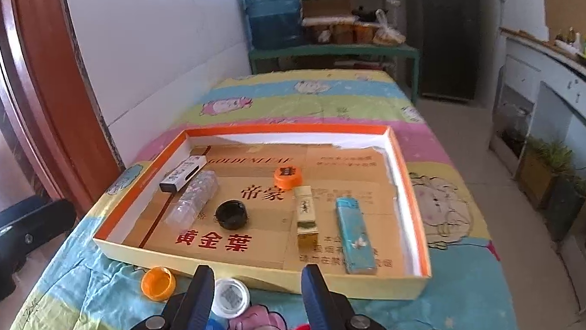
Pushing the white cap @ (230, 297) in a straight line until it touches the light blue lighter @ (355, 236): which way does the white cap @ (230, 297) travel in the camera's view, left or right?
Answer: Right.
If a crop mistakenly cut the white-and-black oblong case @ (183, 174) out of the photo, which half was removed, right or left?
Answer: Left.
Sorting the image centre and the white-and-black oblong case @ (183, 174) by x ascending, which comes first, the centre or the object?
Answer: The object.
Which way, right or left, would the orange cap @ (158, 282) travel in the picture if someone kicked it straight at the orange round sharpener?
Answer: Right.
